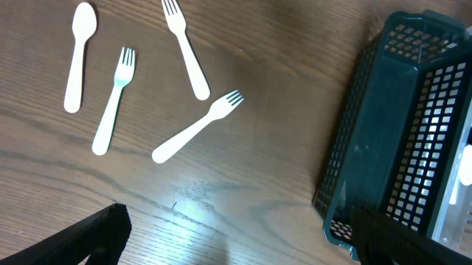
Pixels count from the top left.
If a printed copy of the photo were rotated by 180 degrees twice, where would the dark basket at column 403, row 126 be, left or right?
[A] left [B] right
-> [B] right
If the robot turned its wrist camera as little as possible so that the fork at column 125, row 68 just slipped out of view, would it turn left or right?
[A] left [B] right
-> [B] right
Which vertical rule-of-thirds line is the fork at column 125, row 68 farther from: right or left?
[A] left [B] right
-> [B] right
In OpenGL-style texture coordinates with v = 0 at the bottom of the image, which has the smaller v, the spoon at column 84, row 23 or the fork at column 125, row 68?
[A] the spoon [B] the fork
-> [B] the fork
